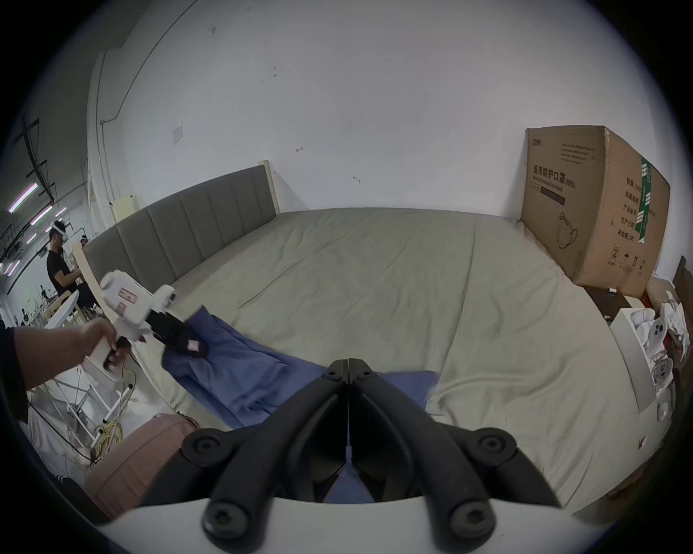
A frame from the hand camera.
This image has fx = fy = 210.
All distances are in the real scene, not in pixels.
The distance of the spot at column 231, row 249 from the spot at column 431, row 143 is about 111.1 cm.
Measured in 3D, the distance from the spot at column 411, row 171 to the spot at column 476, row 268 is 68.0 cm.
The spot at column 453, row 435 lies at roughly 5.0 cm from the camera.
Taking depth into account, the spot at column 466, row 296 and the spot at column 453, row 435 are 43.9 cm apart.
Of the spot at column 231, row 249 and the spot at column 476, row 268, the one with the larger depth is the spot at column 231, row 249.
The estimated depth of the spot at column 238, row 189 from the camera is 96.9 cm.
